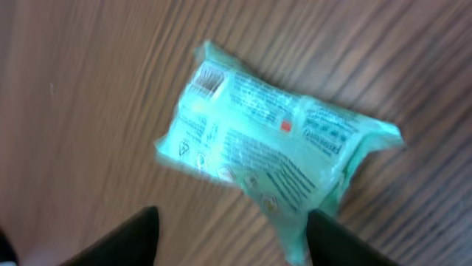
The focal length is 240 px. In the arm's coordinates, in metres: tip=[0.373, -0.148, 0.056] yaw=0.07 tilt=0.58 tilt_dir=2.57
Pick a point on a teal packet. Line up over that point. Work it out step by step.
Teal packet: pixel (258, 139)
Spot straight below the gripper: (268, 189)
Gap right in the picture ≈ -0.007 m
Gap up in the picture ≈ 0.028 m
Picture right, in the arm's axes = (cos(yaw), sin(yaw)) = (cos(0.07), sin(0.07)) = (0.998, 0.070)
Picture up, in the arm's axes = (-sin(yaw), cos(yaw)) = (-0.070, 0.998)
Move = gap right * picture right + gap up * picture up = -0.007 * (0.998, 0.070) + 0.028 * (-0.070, 0.998) = (-0.009, 0.027) m
Goal = tip + move = (0.373, -0.148) + (-0.009, 0.027) = (0.364, -0.121) m
Length of the move = sqrt((-0.009)^2 + 0.027^2) = 0.028 m
Lined up to begin with (within 0.02 m)? 0.028 >= 0.02, so no
